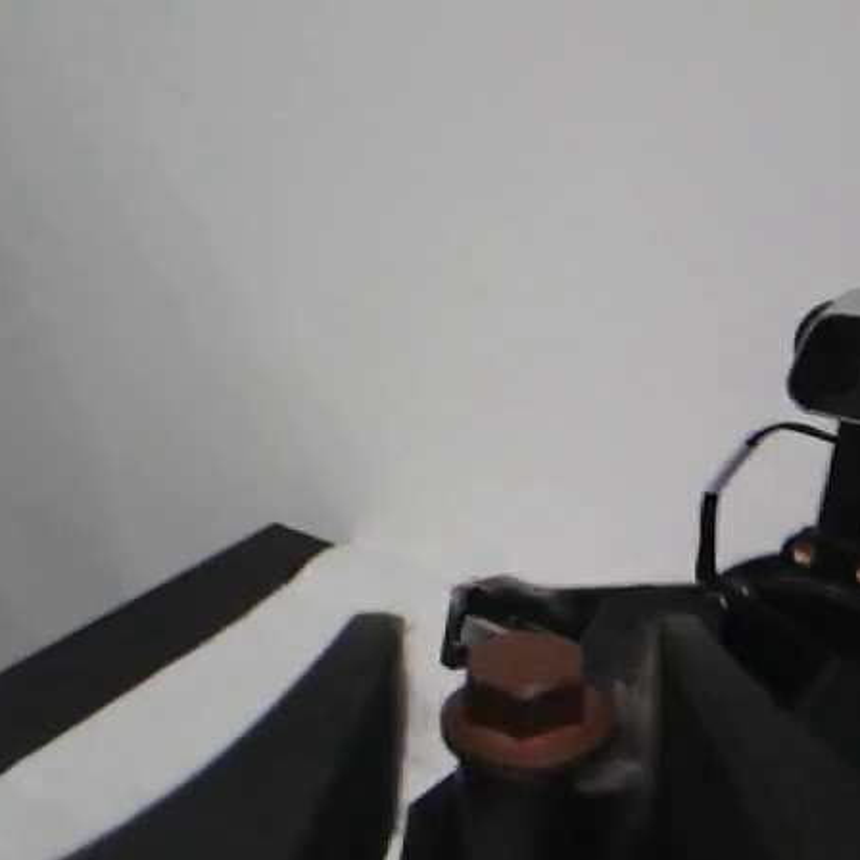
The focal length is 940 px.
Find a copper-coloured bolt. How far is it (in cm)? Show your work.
Pixel: (526, 711)
Edge pixels: (457, 691), (607, 714)
Span in pixels = sqrt((607 - 457)**2 + (714 - 691)**2) = 152 px
Real span ~ 1.7 cm
Depth = focal length * real span / span in pixels = 940 * 1.7 / 152 = 10.5 cm
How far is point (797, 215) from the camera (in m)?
0.567
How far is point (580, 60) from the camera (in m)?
0.587
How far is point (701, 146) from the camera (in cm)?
57.5
